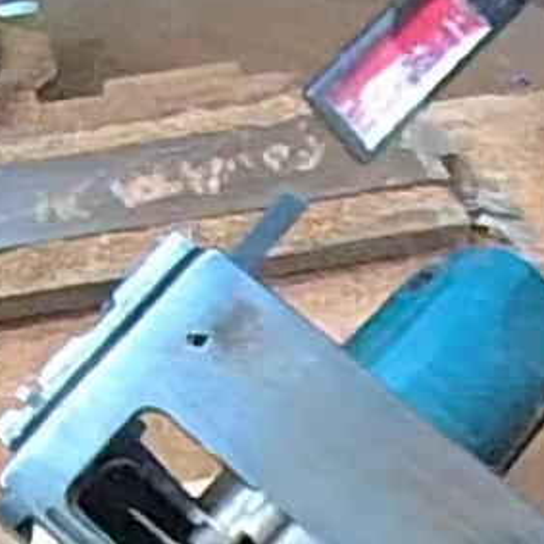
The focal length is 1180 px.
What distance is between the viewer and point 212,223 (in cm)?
78.8

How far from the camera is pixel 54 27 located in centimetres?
195.8

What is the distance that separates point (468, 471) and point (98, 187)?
0.412m

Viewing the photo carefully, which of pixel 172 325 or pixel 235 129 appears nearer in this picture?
pixel 172 325

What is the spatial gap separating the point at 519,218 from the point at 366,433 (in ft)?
1.354

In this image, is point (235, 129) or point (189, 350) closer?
point (189, 350)

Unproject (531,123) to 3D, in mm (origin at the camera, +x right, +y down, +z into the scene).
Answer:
(182, -103, 882)

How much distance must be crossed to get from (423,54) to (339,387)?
5.99 inches

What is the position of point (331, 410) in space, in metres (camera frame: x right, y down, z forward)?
(0.023, 0.053, 0.452)

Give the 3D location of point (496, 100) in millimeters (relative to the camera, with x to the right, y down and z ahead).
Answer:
(162, -123, 907)

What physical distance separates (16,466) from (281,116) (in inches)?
17.21

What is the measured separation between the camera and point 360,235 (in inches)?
31.01

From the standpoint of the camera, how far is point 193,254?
0.469 m

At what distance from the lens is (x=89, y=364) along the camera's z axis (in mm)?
453

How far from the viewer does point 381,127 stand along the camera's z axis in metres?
0.515

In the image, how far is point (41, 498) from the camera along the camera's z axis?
436mm

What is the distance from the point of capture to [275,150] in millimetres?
804

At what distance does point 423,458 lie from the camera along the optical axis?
44.8 cm

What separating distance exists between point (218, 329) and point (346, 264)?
34.8 cm

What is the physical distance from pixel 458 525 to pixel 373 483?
0.035 m
